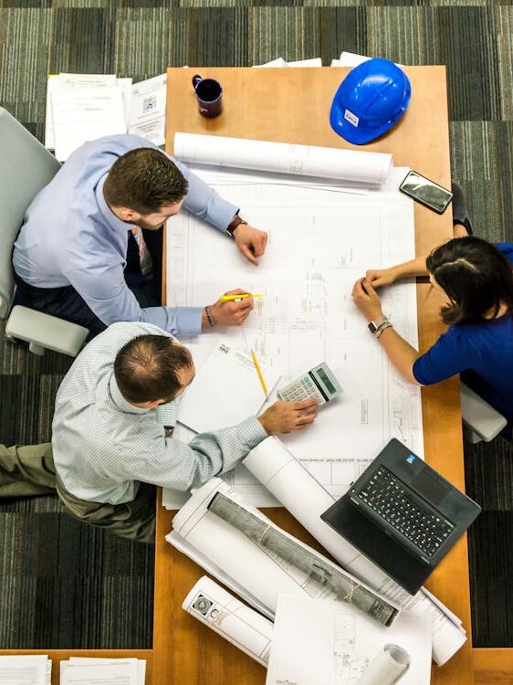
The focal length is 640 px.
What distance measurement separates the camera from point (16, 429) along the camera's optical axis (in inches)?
83.8

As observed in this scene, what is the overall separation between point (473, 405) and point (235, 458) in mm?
556

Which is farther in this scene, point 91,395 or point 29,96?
point 29,96

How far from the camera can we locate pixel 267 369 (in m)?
1.41

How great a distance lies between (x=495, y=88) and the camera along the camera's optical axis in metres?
2.39

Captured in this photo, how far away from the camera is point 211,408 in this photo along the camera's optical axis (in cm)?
139

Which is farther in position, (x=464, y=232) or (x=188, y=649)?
(x=464, y=232)

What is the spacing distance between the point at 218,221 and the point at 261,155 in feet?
0.61

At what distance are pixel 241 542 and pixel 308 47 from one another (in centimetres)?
193

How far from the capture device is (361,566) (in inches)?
48.9

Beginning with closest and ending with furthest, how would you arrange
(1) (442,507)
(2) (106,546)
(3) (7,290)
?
(1) (442,507), (3) (7,290), (2) (106,546)

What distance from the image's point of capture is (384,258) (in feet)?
4.82

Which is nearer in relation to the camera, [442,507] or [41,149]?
[442,507]

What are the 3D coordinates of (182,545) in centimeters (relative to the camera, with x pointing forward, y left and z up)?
(127, 15, -40)

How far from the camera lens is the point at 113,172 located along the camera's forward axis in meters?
1.36

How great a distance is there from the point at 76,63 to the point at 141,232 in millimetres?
1167

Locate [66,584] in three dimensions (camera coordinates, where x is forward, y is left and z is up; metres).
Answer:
(2.02, 0.60, -0.77)

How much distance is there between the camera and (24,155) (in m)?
1.50

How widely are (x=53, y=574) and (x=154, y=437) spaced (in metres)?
1.01

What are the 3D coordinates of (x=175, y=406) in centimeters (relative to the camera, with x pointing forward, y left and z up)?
(138, 17, -14)

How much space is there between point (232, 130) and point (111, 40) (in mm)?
1198

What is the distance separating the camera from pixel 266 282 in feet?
4.83

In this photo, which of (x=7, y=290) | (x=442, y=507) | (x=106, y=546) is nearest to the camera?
(x=442, y=507)
